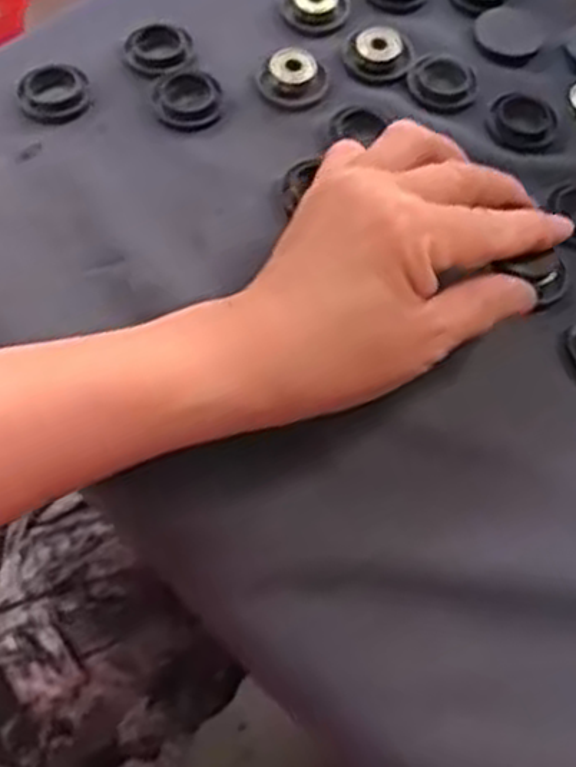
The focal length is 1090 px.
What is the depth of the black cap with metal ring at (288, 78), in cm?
50.6
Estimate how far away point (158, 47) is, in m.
0.511
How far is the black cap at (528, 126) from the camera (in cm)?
50.8
